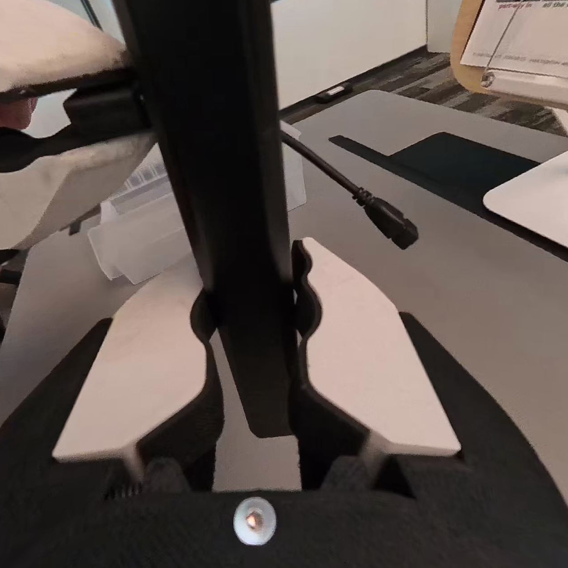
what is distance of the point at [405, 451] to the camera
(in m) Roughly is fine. 0.07 m
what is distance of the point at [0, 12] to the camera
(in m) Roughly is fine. 0.06 m
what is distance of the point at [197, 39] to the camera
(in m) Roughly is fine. 0.05 m
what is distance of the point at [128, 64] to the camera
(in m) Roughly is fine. 0.07 m
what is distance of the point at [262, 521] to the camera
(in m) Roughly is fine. 0.05 m
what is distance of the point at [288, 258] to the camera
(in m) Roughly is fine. 0.09 m
